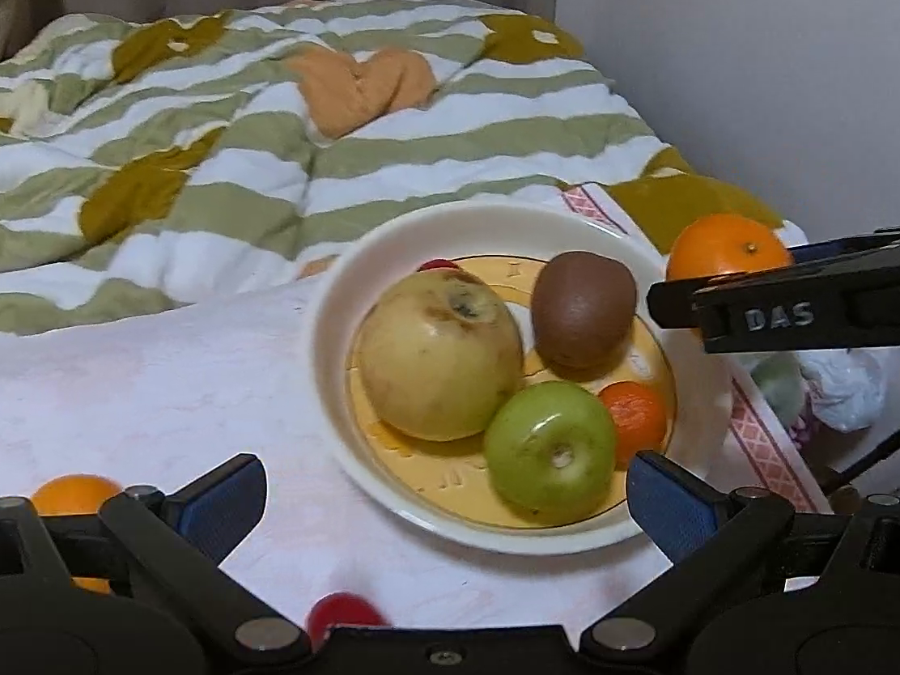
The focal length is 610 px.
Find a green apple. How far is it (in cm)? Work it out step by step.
Position in the image: (551, 439)
Endpoints: (549, 381), (549, 518)
Span in pixels = 518 − 381 = 137 px
Physical span ≈ 5.2 cm
Depth = focal length × physical span / span in pixels = 610 × 5.2 / 137 = 23.2 cm
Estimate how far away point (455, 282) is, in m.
0.248
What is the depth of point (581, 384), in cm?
29.2
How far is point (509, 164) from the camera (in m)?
0.725
